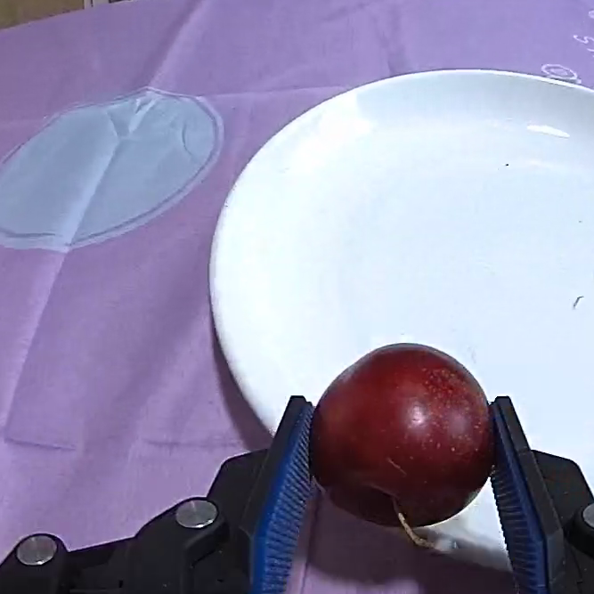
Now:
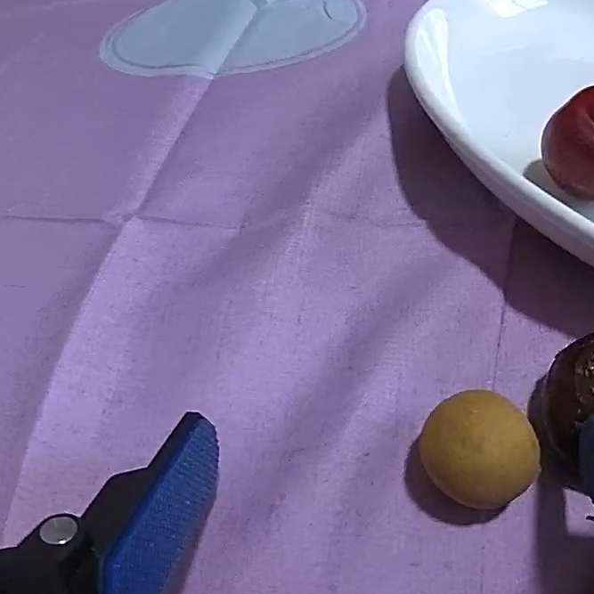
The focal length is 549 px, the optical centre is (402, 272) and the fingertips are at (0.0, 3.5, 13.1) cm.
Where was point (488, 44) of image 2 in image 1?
[313, 199]
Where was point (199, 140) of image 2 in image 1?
[53, 337]
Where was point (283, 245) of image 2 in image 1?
[114, 480]
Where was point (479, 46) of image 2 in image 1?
[299, 208]
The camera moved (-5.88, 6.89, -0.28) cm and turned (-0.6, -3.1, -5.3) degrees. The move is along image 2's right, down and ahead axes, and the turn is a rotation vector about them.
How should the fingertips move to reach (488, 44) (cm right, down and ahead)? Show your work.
Match in image 1: (313, 199)
Lens distortion: too large to triangulate
Depth by eye ≈ 24.9 cm
Right of the camera ≈ 4.2 cm
Down from the camera ≈ -11.1 cm
Offset = (right, down, depth) − fingertips = (4.2, -11.1, 24.9) − (0.0, 3.5, 13.1) = (4.2, -14.6, 11.8) cm
Between the fingers? no
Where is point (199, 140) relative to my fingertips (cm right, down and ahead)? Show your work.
Match in image 1: (53, 337)
Lens distortion: too large to triangulate
Depth by eye ≈ 21.4 cm
Right of the camera ≈ -8.5 cm
Down from the camera ≈ -5.5 cm
Offset = (right, down, depth) − fingertips = (-8.5, -5.5, 21.4) − (0.0, 3.5, 13.1) = (-8.5, -9.0, 8.3) cm
Between the fingers? no
